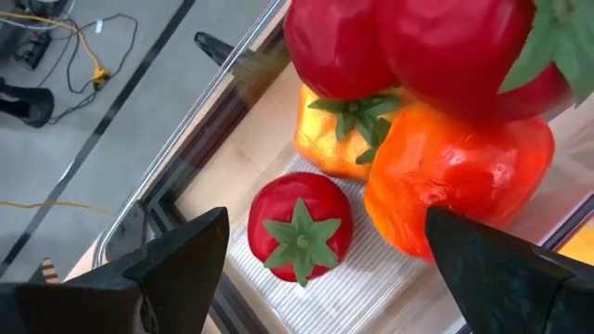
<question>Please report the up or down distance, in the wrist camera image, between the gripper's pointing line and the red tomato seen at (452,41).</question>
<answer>6.1 centimeters up</answer>
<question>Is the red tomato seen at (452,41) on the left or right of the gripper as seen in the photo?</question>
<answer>Right</answer>
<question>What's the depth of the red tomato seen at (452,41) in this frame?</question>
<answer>8.0 centimeters</answer>
